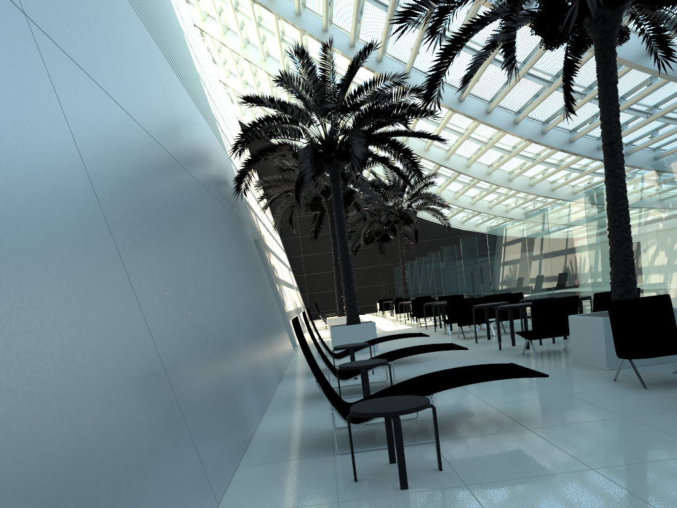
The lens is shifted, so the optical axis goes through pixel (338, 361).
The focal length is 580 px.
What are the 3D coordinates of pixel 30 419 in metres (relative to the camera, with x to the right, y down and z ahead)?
(-1.09, 0.21, 2.04)

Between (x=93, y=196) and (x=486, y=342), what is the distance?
31.1 feet

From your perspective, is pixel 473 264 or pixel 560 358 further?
pixel 473 264

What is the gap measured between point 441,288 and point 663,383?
18.3 meters

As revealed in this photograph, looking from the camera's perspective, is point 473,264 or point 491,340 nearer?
point 491,340

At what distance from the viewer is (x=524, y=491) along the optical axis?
345 cm

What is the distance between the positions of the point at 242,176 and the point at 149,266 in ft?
28.4

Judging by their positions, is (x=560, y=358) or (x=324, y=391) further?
(x=560, y=358)

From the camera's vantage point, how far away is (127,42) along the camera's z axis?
6.67 metres

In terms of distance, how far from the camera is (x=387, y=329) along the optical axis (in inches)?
767

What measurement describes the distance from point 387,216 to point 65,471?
2289 centimetres

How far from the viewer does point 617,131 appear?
23.7 feet

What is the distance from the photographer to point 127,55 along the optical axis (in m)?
6.43

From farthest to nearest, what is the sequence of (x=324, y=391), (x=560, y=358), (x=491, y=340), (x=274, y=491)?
(x=491, y=340), (x=560, y=358), (x=324, y=391), (x=274, y=491)

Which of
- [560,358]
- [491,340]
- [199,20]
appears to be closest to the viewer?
[560,358]

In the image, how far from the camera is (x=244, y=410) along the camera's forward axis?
589cm

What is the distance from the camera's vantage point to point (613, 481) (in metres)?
3.43

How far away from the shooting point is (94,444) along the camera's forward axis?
245 centimetres

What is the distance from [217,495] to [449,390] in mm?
3816

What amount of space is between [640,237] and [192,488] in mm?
8344

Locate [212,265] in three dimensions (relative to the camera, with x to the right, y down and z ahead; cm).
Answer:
(-154, -117, 707)

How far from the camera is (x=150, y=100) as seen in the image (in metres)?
6.82

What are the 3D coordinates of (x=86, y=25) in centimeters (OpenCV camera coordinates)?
(-217, -289, 497)
